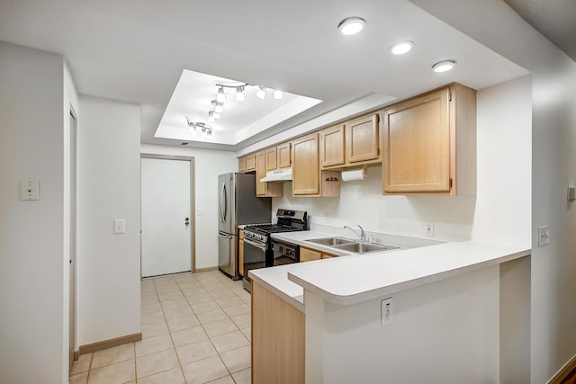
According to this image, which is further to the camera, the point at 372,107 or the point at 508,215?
the point at 372,107

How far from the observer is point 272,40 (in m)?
1.41

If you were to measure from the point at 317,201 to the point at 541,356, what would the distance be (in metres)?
2.53

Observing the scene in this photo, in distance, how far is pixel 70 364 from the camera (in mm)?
2148

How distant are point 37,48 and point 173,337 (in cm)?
250

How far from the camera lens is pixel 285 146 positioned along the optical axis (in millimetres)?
3889

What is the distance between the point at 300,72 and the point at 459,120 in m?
1.16

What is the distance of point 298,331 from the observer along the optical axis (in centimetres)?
131

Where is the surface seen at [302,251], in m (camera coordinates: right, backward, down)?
(0.15, -2.92, 0.62)

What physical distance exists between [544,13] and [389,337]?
81.1 inches

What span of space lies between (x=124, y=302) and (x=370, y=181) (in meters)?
2.66

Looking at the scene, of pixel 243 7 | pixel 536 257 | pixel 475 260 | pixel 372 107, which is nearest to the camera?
pixel 243 7

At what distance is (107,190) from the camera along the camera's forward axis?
249 cm

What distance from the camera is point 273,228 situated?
4078 mm

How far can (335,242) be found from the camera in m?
3.23

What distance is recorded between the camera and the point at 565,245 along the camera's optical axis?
2080 millimetres

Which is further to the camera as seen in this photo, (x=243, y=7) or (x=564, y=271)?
(x=564, y=271)

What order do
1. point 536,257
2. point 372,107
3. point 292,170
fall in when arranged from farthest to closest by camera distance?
point 292,170 > point 372,107 > point 536,257

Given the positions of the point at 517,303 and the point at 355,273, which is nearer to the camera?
the point at 355,273

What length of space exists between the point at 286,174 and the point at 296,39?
2.46 meters

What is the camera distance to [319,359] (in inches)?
43.3

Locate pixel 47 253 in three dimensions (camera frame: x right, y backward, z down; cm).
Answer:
(-142, -165, 36)

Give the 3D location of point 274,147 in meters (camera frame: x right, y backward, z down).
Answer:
(-0.21, -4.16, -0.67)
